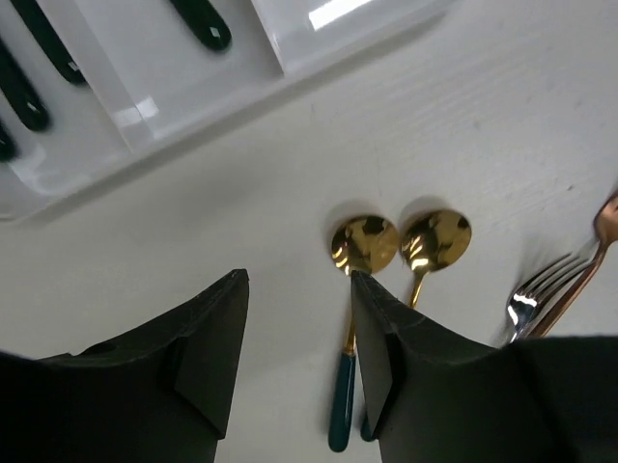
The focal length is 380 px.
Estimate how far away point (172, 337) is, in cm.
8.2
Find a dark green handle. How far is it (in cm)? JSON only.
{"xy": [340, 428], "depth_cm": 27.2}
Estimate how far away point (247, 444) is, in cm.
29.0
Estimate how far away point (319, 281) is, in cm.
24.2
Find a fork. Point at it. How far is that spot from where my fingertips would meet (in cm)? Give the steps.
Where the fingertips would meet: at (296, 278), depth ≈ 14.9 cm
Fork: at (531, 298), depth ≈ 24.9 cm
Ahead = object depth - fingertip depth = 24.9 - 14.9 = 10.0 cm
Right of the fingertips ≈ 15.2 cm
Down from the fingertips ≈ 2.5 cm
Straight-line distance = √(ahead² + right² + down²) = √(10.0² + 15.2² + 2.5²) = 18.4 cm
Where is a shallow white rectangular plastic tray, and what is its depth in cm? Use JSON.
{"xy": [161, 87], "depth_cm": 19.4}
